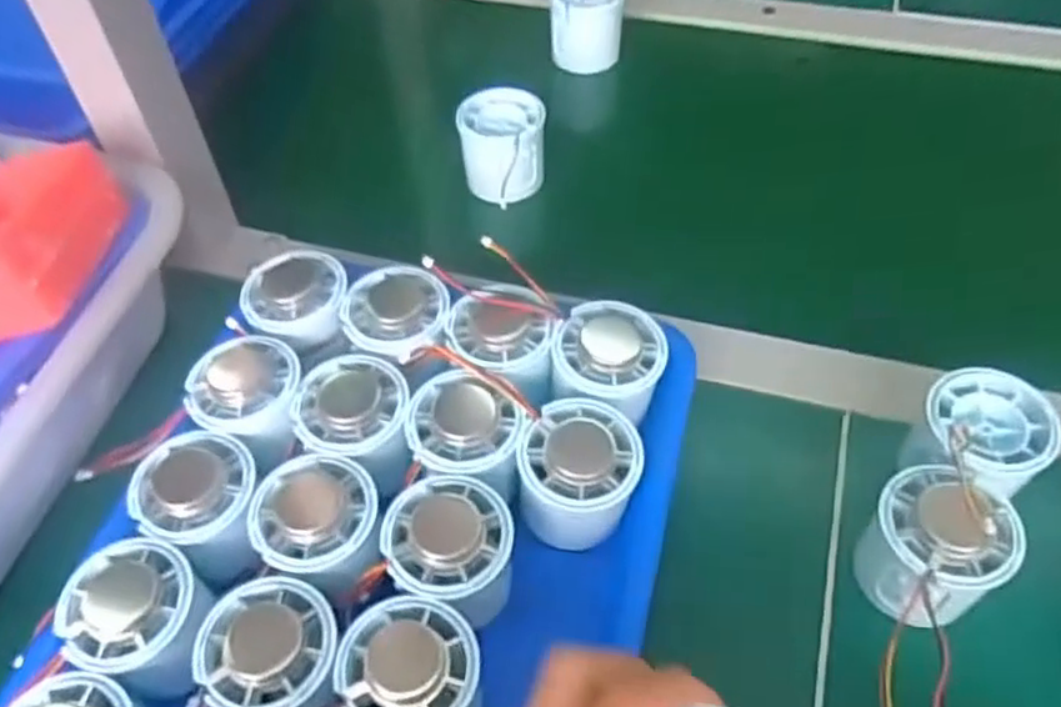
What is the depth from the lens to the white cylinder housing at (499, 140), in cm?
55.5
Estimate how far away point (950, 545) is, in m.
0.35
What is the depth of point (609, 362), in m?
0.41
